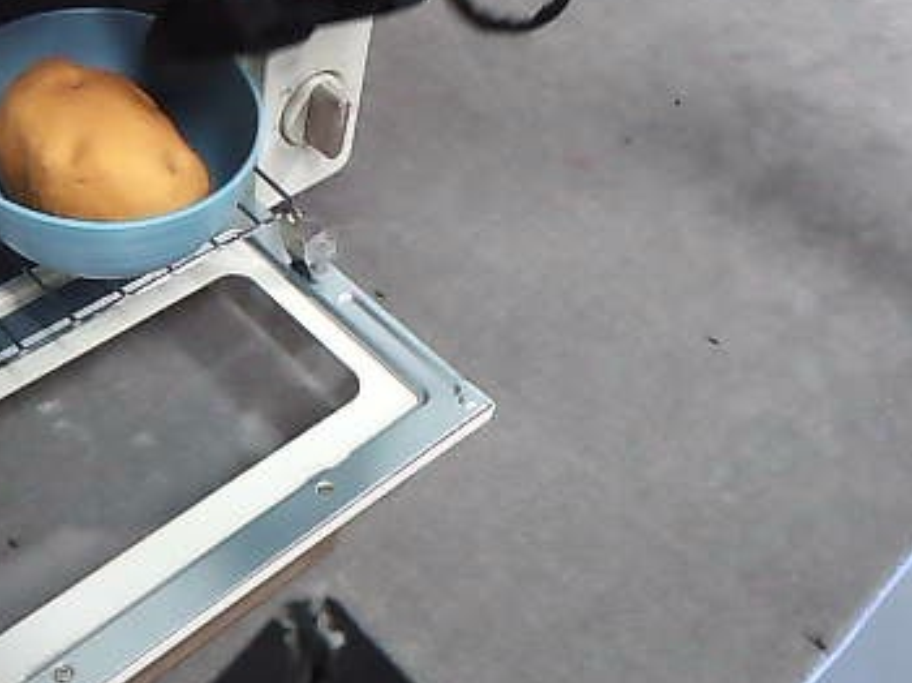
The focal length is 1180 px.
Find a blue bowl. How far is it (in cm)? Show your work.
Pixel: (214, 100)
Edge pixels: (96, 9), (96, 277)
Apparent size = 277 - 9 = 268 px
Real size ≈ 10.4 cm
Depth = focal length × real size / apparent size = 1180 × 10.4 / 268 = 45.8 cm
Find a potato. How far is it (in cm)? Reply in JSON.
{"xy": [79, 144], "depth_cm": 43.3}
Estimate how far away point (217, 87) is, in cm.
47.5
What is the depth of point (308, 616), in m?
0.12
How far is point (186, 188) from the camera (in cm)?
44.9
